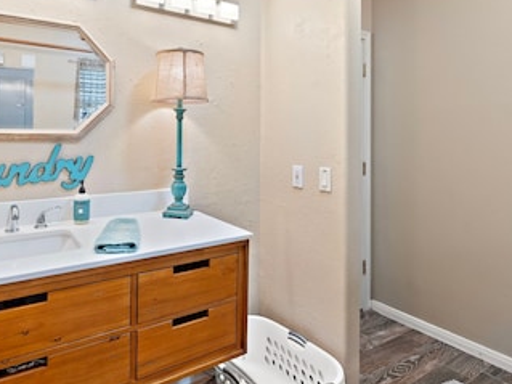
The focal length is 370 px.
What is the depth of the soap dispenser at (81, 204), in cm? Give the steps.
Edge pixels: (81, 180), (81, 223)
Real size ≈ 18.6 cm
Apparent size = 223 - 180 = 43 px
Depth = focal length × real size / apparent size = 370 × 18.6 / 43 = 160.0 cm
